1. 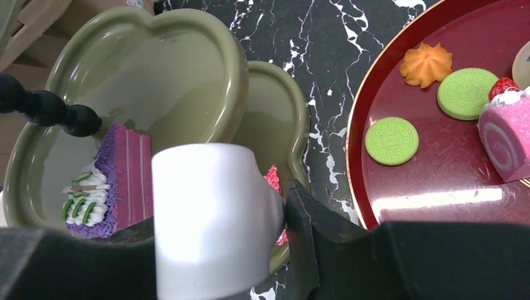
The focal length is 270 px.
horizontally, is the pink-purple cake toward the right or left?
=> left
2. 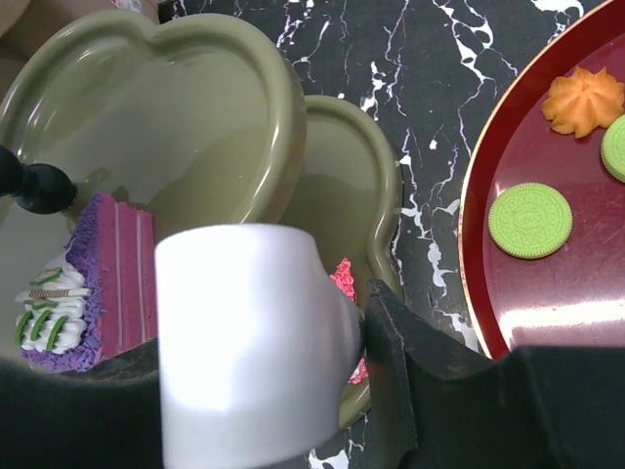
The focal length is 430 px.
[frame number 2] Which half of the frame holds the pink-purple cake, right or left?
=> left
